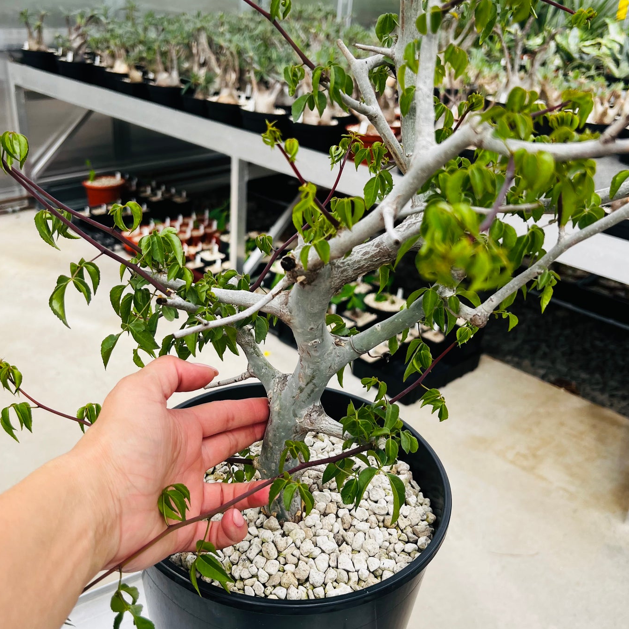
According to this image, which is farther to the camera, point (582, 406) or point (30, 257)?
point (30, 257)

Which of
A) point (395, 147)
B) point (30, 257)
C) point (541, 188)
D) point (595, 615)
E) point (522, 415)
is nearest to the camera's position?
point (541, 188)

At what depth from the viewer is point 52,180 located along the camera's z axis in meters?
3.64

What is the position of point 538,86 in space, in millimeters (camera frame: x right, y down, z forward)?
(880, -895, 2417)

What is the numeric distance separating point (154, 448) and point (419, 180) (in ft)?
1.65

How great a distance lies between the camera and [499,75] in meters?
2.64

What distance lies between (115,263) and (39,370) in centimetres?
95

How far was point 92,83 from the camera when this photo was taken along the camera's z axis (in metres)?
2.97

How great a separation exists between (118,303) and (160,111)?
80.2 inches

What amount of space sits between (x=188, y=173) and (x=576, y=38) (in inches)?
97.0

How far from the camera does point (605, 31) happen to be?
334 cm

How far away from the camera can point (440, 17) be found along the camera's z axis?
48cm

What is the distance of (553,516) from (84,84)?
8.78 ft

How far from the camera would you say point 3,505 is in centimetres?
62

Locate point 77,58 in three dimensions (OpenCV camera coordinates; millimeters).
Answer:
(-1222, -1321, 3165)

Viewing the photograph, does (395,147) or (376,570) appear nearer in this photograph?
(395,147)

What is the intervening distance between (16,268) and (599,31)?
3.07 metres

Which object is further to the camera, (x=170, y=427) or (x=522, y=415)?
(x=522, y=415)

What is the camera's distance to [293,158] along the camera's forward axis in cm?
52

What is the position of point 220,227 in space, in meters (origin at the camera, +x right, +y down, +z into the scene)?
(-0.48, -0.44, 3.11)

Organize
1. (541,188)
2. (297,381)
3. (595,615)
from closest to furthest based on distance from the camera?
(541,188) → (297,381) → (595,615)

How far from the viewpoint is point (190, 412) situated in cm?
95

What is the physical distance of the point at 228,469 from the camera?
112cm
